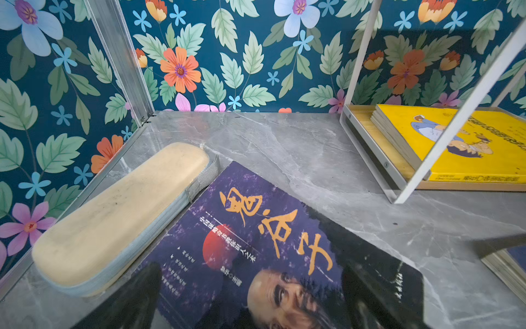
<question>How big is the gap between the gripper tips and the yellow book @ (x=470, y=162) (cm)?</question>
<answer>28.9 cm</answer>
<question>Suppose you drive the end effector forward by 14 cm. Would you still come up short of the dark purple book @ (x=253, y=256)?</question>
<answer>no</answer>
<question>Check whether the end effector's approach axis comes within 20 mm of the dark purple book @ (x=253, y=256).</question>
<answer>no</answer>
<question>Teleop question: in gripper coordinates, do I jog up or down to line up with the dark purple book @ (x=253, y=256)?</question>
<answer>down</answer>
